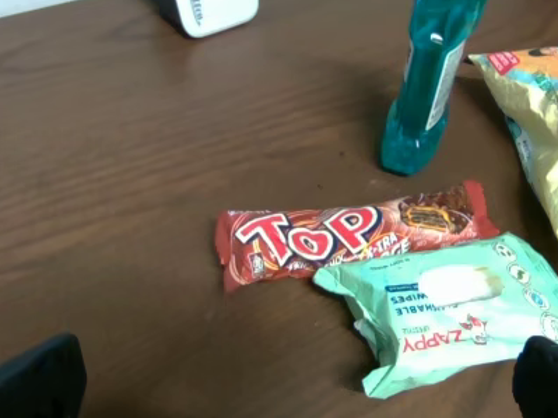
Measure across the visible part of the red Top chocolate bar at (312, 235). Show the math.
Real size ≈ 16.7 cm
Edge pixels: (218, 253), (484, 204)
Size in the image = √((484 - 218)² + (253 - 204)²) = 270 px
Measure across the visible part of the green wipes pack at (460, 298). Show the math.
Real size ≈ 6.1 cm
Edge pixels: (452, 248), (471, 365)
Size in the image = √((471 - 452)² + (365 - 248)²) = 119 px
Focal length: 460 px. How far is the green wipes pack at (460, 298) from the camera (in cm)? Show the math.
Depth = focal length · real size / size in the image = 460 · 6.1 / 119 = 23.6 cm
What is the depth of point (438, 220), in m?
0.27
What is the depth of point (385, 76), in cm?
41.0
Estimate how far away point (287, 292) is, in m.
0.26
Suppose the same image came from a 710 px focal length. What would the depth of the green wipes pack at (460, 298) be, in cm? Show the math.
Depth = focal length · real size / size in the image = 710 · 6.1 / 119 = 36.4 cm
